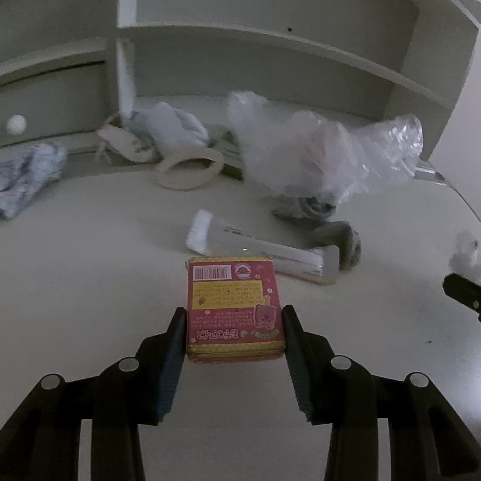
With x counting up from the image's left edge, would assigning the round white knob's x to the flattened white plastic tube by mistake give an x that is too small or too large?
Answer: too small
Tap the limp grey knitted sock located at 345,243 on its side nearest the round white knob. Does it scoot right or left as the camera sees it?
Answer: right
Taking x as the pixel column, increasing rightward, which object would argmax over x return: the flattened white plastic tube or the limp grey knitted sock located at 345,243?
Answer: the limp grey knitted sock
